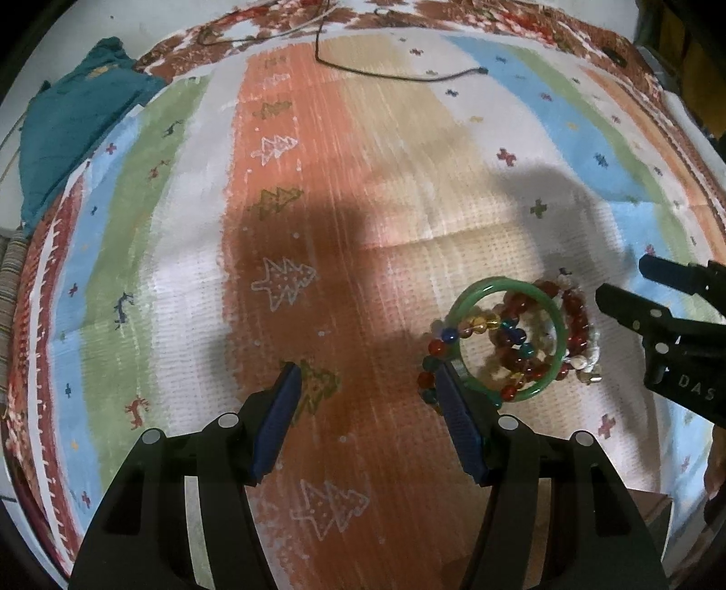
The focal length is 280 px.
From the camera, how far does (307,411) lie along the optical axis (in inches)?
5.44

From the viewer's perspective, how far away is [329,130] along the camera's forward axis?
0.208m

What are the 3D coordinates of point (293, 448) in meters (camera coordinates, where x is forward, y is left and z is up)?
(0.130, 0.039, -0.079)

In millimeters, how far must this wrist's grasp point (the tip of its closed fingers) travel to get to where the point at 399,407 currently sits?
30

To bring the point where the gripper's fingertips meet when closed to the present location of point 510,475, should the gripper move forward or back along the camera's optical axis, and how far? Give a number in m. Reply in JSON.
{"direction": "back", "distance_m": 0.078}

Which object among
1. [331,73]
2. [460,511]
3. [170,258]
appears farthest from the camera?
[331,73]

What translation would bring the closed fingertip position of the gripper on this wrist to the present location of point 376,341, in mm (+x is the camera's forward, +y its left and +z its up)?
(22, -5, 11)

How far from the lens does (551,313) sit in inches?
5.52

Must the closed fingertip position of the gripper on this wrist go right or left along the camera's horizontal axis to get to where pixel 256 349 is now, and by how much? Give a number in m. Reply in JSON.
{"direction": "left", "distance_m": 0.064}

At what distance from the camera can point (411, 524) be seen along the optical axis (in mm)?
115

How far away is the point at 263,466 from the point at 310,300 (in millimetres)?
105

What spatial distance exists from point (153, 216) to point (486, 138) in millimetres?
303

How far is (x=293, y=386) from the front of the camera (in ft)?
0.346

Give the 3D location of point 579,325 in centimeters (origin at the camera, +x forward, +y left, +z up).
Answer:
(14.8, -14.3, -1.8)

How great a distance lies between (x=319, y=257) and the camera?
17.0cm

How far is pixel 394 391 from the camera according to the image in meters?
0.143

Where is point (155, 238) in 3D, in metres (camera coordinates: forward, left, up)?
(0.177, 0.174, 0.049)

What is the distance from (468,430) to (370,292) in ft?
0.332

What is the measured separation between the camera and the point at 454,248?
17.0 cm

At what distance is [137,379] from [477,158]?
31.1 centimetres

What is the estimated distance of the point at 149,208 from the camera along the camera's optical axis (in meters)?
0.190

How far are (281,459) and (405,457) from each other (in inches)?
2.62

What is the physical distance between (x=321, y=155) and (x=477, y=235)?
134 mm

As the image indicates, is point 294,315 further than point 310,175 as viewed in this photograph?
No

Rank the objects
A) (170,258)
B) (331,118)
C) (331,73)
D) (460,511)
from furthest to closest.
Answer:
(331,73), (331,118), (170,258), (460,511)

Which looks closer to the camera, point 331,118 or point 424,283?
point 424,283
